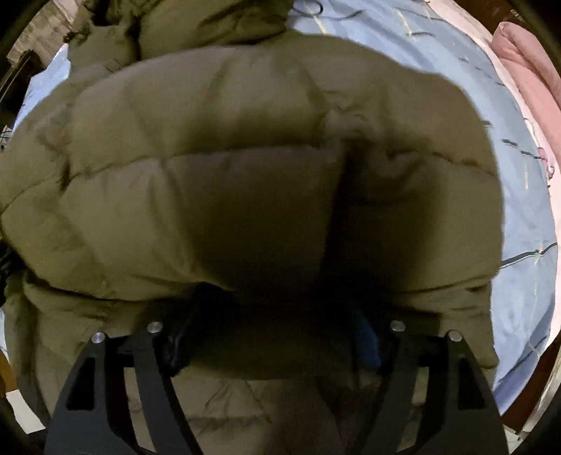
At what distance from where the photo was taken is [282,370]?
0.339ft

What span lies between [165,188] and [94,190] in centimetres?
5.7

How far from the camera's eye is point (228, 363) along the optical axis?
10.4cm

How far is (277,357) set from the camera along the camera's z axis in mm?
106

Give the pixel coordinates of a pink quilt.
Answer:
(525,77)

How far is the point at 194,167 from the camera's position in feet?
0.30

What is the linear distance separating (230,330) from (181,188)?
0.265 feet

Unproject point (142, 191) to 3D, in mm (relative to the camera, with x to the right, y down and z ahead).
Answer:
(-68, -19, 92)

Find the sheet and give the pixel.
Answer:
[519, 217]

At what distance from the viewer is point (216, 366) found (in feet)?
0.34

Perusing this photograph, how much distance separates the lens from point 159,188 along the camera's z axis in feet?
0.30

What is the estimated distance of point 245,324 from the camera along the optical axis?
113 millimetres

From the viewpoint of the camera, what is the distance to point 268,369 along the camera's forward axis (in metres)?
0.10

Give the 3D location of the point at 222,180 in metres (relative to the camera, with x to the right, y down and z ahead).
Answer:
(-0.024, -0.022, 0.092)
